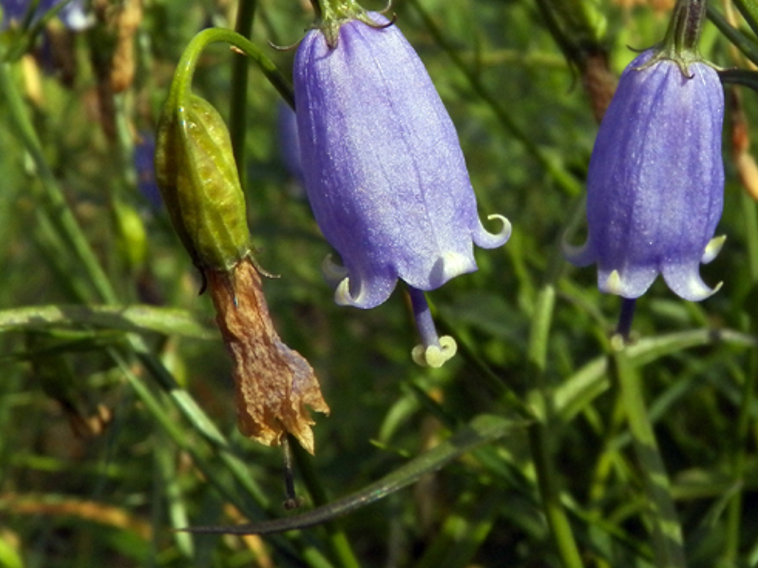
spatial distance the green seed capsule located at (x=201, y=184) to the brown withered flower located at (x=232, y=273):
0.6 centimetres
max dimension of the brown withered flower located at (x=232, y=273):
2.0 centimetres
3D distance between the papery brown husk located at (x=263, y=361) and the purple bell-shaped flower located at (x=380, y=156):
1.3 centimetres
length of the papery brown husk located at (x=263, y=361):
1.1 centimetres
